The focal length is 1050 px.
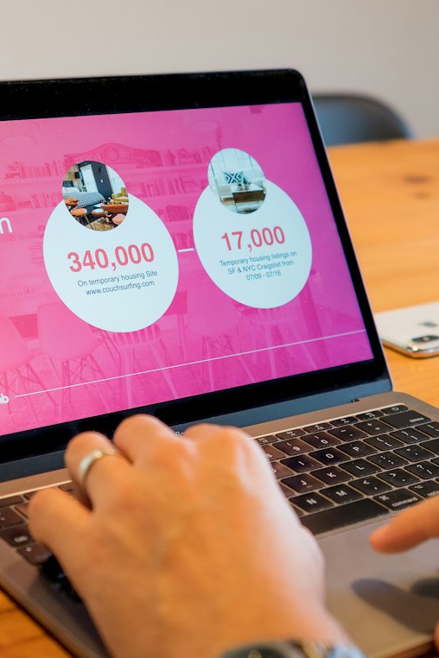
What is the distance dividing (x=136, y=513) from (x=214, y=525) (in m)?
0.04

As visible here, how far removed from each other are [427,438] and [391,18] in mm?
3133

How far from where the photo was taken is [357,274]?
79 cm

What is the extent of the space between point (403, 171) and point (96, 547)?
1.27m

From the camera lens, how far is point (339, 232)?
798 mm

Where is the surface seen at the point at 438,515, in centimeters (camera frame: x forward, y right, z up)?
(53, 11, -9)

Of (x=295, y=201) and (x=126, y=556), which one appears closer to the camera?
(x=126, y=556)

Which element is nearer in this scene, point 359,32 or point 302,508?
point 302,508

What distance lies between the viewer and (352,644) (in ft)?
1.46

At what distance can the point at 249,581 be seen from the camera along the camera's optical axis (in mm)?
454

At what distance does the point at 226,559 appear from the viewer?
1.52 feet

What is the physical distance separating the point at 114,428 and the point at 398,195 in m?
0.92

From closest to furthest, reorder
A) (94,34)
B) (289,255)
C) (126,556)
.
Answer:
(126,556) < (289,255) < (94,34)

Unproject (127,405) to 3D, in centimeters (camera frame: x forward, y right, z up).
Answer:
(68, -6, -5)

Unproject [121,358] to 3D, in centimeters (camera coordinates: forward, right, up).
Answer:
(69, -6, -2)

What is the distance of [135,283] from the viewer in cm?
70

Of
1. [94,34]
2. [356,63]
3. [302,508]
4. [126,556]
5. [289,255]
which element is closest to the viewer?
[126,556]

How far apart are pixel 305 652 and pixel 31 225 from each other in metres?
0.36

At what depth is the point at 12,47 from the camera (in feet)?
9.56

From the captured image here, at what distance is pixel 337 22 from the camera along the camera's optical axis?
3.48 metres

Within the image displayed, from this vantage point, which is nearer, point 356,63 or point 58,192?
point 58,192

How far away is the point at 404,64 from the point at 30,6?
55.9 inches

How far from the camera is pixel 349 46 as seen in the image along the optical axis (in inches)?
139
